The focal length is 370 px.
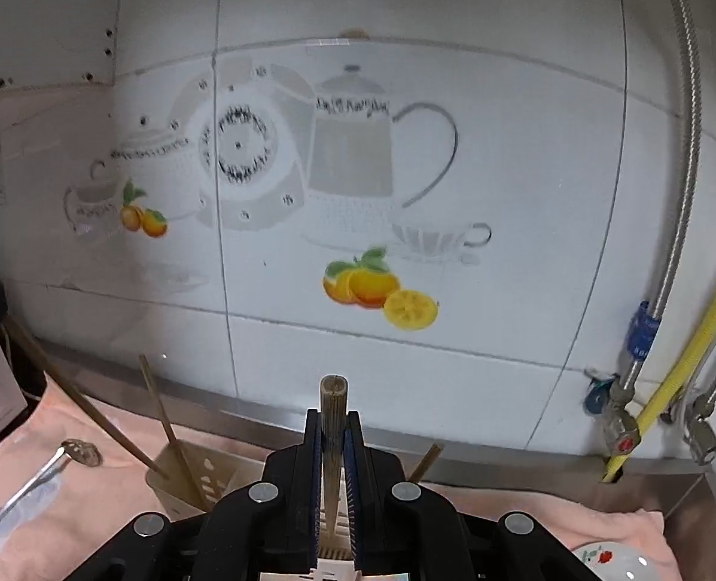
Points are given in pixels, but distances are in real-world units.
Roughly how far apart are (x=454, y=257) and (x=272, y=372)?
0.22 meters

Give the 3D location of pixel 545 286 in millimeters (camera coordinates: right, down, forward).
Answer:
(155, -7, 278)

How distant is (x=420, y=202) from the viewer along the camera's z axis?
27.4 cm

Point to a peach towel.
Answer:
(28, 526)

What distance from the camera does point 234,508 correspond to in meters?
0.07

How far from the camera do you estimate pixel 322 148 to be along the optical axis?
271 mm

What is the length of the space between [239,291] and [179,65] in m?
0.23

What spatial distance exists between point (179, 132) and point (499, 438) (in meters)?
0.43

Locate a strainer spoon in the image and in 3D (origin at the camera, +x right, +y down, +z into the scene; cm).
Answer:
(82, 453), at (-37.6, 21.6, 36.4)

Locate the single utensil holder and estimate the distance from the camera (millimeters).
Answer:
(178, 477), 280 millimeters

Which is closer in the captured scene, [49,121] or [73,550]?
[73,550]

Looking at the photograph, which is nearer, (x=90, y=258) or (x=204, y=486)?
(x=204, y=486)

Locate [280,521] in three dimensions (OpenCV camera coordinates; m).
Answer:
(-0.016, 0.049, 0.066)

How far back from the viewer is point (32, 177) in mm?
327

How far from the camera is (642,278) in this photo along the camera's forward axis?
252mm

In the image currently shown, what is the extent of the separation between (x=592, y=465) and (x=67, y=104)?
722mm

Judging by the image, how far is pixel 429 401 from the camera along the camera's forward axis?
34.7 cm

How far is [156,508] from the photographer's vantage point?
34.0cm

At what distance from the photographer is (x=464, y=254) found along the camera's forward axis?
0.28m

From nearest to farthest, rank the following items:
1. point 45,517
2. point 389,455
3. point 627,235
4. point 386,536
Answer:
point 386,536 → point 389,455 → point 627,235 → point 45,517
